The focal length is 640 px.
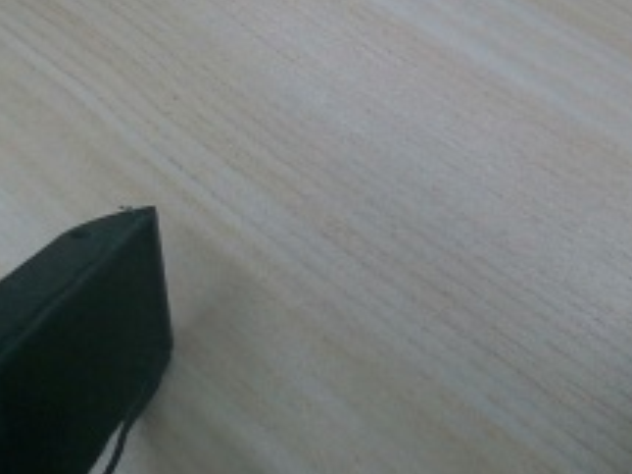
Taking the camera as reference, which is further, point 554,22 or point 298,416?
point 554,22

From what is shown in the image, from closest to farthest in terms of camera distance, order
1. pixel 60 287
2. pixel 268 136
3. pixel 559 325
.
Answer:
pixel 60 287 → pixel 559 325 → pixel 268 136

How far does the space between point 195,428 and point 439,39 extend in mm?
82

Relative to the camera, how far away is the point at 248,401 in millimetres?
100

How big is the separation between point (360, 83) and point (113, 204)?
49mm

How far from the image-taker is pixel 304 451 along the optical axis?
0.10 m

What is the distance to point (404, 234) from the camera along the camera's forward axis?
10.8 cm

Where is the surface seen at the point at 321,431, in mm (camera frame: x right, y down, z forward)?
(1, 28, 97)

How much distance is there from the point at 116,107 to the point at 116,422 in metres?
0.07

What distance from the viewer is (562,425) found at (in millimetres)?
93

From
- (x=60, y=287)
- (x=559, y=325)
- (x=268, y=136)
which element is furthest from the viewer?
(x=268, y=136)

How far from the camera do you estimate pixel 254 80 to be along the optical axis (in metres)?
0.12

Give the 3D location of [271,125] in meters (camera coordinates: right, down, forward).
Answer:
(-0.008, -0.021, 0.119)

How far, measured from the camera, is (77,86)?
12.8cm

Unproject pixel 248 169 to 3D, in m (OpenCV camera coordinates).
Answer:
(-0.012, -0.012, 0.116)

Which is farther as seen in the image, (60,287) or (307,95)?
(307,95)

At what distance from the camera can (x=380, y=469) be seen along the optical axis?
94 millimetres

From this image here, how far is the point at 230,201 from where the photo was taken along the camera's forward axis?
11.4 centimetres

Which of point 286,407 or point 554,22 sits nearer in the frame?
point 286,407

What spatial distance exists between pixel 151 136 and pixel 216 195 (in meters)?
0.02

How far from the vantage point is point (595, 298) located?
0.10 meters

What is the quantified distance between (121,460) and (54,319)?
0.04m

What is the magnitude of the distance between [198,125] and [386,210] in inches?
1.54
